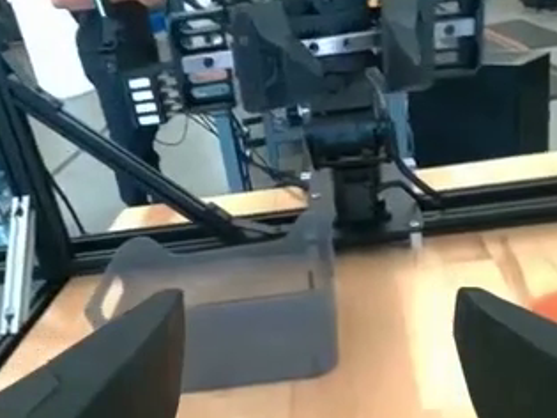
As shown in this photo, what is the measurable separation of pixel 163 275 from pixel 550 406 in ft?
1.653

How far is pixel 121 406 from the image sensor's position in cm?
7.0

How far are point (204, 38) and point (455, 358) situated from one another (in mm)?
297

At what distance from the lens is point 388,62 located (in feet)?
1.077

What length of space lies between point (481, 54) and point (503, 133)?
82.51 inches

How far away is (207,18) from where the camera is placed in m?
0.333

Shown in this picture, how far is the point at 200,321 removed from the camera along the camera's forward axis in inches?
16.45

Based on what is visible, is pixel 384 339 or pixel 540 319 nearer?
pixel 540 319

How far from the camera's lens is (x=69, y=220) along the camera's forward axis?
71.3cm

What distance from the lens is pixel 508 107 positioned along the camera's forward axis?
227.5cm

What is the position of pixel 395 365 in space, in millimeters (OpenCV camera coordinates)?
(90, 121, 440)

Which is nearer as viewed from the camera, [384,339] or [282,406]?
[282,406]

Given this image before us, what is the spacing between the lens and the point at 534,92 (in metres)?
2.310

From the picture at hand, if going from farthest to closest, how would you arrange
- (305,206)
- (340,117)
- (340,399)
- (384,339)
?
(305,206) > (340,117) > (384,339) > (340,399)

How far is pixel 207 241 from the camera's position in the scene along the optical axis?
0.643 m

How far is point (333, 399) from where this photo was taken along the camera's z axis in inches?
16.54

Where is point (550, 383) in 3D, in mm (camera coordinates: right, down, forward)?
(36, 23, 76)

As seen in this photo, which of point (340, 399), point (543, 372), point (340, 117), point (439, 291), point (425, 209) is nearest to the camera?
point (543, 372)

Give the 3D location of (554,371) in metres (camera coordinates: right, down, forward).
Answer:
(0.037, 0.021, 0.075)

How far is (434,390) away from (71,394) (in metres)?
0.387

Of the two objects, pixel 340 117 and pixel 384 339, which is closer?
pixel 384 339

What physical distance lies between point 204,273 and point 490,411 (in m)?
0.476

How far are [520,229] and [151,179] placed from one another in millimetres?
389
